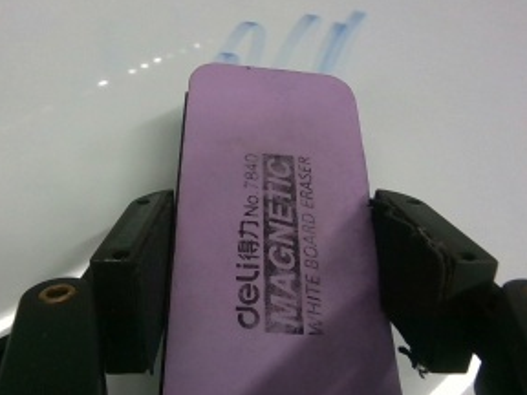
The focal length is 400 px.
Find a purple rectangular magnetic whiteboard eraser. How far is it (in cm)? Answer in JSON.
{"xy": [280, 361], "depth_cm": 7.6}
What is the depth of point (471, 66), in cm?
18.0
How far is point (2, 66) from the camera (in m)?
0.15
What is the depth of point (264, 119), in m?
0.10
